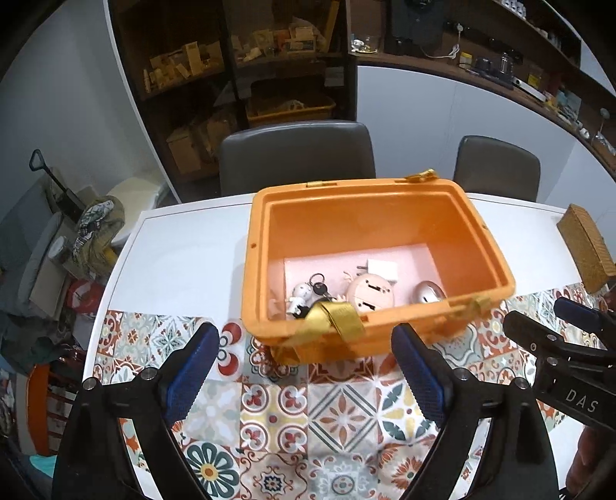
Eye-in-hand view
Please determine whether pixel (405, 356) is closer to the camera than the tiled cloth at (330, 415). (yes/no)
yes

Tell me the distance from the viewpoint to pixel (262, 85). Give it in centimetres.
92.8cm

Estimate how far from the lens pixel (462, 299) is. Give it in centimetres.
18.7cm

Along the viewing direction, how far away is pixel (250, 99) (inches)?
37.5in

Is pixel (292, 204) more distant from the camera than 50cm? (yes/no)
no

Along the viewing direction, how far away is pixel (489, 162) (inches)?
17.4in

